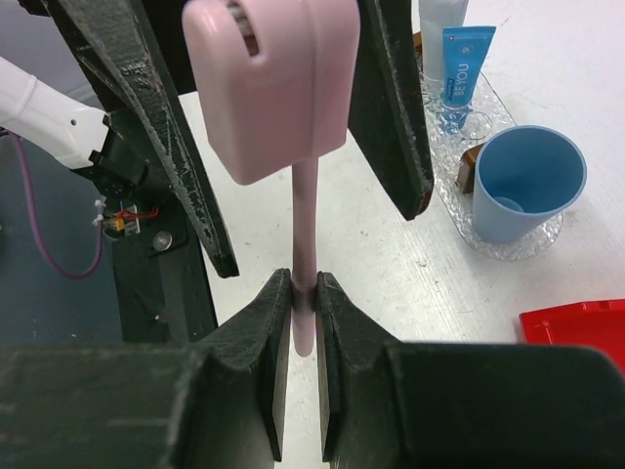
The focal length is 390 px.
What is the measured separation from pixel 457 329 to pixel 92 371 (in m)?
0.442

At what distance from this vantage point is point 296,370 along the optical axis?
452 mm

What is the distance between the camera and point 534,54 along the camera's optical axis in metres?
0.506

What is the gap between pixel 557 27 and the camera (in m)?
0.510

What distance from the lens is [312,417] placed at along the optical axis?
43.1 centimetres

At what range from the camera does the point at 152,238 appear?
55.2cm

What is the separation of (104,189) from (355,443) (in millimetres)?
511

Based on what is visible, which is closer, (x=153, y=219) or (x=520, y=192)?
(x=520, y=192)

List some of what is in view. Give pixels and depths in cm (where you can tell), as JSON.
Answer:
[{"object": "round blue cup", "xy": [527, 186], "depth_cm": 40.8}, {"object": "clear bumpy tray", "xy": [518, 249]}, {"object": "blue toothpaste tube", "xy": [457, 83], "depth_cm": 40.3}]

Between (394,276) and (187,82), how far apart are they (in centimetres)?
36.9

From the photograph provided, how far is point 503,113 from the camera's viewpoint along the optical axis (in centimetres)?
48.7

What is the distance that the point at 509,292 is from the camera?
0.423 meters

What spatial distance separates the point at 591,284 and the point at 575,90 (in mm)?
247

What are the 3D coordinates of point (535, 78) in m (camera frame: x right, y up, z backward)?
(0.293, 0.201, -0.495)

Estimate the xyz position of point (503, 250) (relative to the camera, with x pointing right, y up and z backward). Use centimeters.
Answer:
(22.0, -2.0, -43.7)

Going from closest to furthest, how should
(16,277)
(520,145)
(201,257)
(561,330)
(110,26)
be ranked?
1. (110,26)
2. (520,145)
3. (561,330)
4. (201,257)
5. (16,277)

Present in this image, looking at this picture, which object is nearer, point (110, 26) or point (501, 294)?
point (110, 26)

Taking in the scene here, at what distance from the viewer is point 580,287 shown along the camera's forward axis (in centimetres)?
40.8
